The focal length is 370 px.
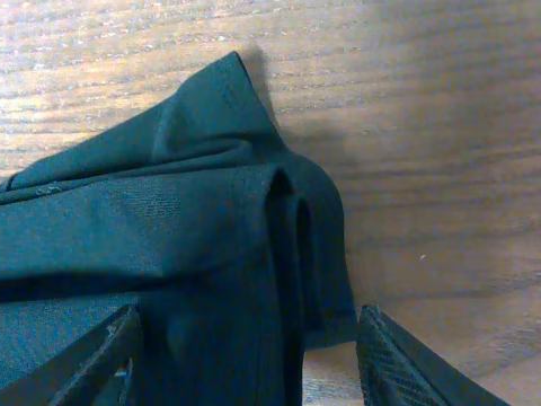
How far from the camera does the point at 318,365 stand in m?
0.122

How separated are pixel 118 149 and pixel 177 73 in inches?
1.50

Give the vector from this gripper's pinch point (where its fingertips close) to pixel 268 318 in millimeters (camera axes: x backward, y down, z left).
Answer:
(-11, -1, -5)

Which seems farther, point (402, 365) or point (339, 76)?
point (339, 76)

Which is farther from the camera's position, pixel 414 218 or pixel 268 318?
pixel 414 218

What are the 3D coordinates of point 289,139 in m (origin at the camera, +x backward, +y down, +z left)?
(-0.135, -0.023, -0.007)

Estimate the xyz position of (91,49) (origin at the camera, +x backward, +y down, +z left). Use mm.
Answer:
(-149, -65, 76)

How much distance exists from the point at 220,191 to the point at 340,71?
0.221ft

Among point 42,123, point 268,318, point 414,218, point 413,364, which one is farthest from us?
point 42,123

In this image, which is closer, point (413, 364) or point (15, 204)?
point (413, 364)

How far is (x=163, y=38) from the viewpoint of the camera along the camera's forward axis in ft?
0.480

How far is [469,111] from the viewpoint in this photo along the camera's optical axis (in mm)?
129

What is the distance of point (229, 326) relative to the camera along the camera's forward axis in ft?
0.340

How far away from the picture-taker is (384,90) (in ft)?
0.438

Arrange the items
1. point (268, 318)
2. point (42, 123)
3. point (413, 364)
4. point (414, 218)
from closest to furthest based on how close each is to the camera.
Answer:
point (413, 364), point (268, 318), point (414, 218), point (42, 123)

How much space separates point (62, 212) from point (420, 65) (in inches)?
5.32

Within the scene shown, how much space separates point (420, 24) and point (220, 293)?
0.119 metres

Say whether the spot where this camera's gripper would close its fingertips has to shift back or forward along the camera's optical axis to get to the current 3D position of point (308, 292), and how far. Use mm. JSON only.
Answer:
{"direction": "forward", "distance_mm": 19}

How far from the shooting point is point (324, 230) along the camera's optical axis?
11.8 cm

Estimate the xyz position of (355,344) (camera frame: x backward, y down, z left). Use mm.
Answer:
(-75, 29, -17)

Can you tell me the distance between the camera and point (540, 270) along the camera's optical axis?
0.393ft

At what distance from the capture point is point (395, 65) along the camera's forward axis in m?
0.134

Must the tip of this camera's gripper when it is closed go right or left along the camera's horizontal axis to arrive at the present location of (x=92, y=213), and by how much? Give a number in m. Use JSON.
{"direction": "left", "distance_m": 0.052}

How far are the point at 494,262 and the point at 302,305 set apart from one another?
64mm

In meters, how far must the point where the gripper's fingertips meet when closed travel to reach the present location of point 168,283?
0.029

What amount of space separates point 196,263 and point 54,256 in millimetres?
53

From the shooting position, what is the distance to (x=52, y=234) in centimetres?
11.9
